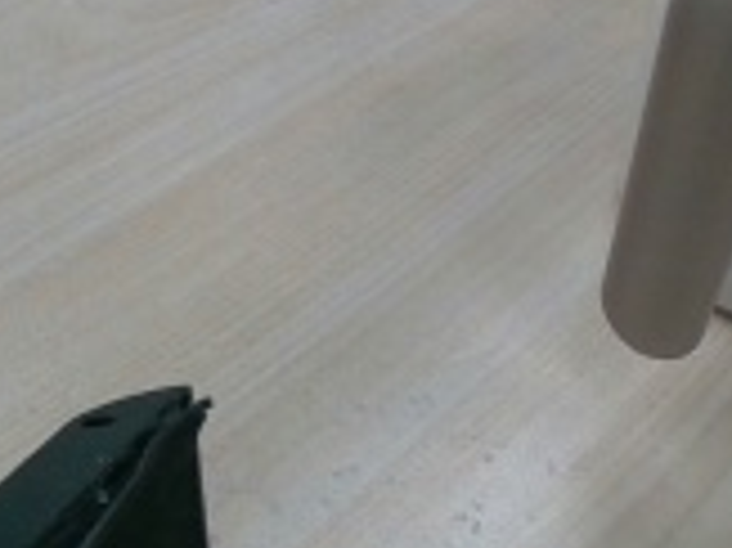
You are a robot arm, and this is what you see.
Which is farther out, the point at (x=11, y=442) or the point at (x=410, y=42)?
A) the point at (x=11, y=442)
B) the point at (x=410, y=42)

B) the point at (x=410, y=42)

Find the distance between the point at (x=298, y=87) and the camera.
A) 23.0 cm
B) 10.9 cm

A) 23.0 cm

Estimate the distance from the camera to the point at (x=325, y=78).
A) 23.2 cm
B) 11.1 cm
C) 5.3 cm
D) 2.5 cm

A) 23.2 cm

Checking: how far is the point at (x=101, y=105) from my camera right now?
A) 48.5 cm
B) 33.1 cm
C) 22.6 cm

C) 22.6 cm

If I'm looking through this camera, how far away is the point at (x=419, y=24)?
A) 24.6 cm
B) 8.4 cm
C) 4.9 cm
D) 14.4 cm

A) 24.6 cm

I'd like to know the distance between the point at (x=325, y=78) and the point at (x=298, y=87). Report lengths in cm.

0.7 cm

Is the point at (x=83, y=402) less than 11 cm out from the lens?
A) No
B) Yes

A) No

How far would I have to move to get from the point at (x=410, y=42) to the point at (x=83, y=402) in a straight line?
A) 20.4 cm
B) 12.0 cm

B) 12.0 cm

